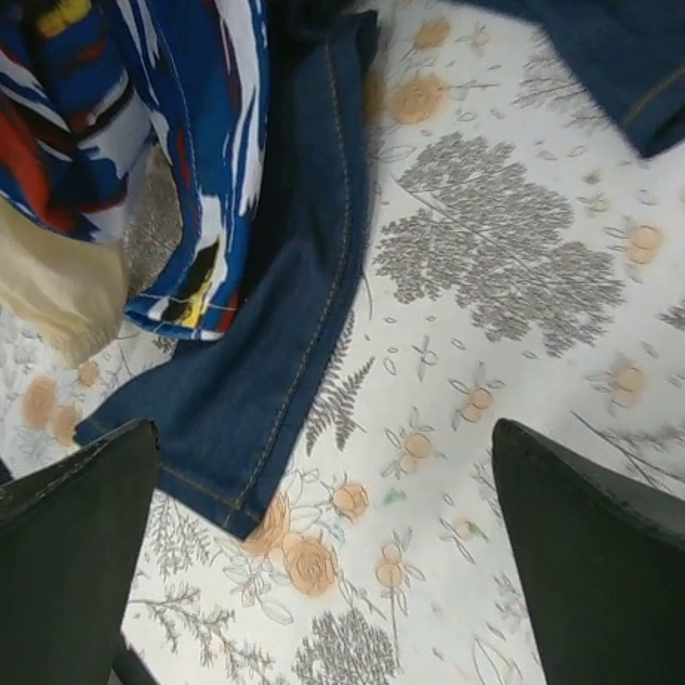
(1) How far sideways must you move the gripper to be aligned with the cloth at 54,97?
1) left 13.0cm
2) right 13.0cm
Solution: 1
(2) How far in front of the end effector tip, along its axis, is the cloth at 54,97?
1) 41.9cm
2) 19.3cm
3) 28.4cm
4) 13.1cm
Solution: 2
